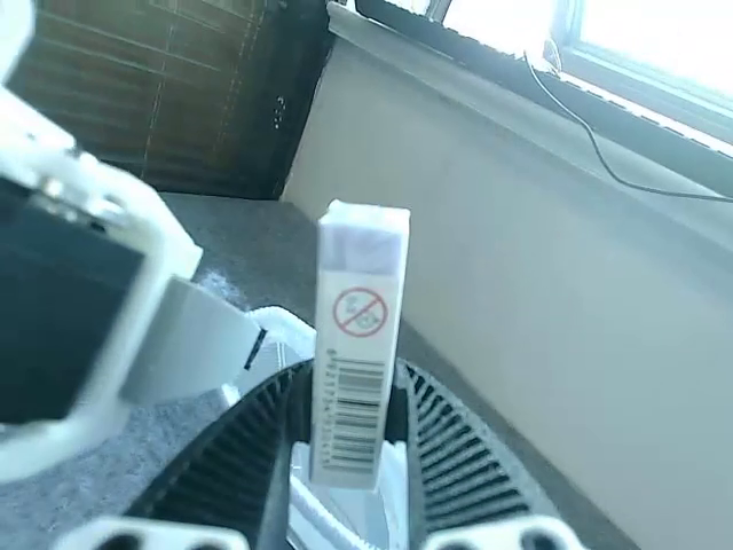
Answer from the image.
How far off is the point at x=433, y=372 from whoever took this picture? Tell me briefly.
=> About 50.4 centimetres.
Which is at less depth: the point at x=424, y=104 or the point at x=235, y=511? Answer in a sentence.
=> The point at x=235, y=511 is nearer.
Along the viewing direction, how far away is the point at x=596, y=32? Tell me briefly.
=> About 84.5 centimetres from the camera.
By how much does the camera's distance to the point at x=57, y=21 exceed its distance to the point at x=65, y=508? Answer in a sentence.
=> My estimate is 23.0 centimetres.
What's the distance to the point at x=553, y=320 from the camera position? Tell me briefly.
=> Close to 45.6 centimetres.
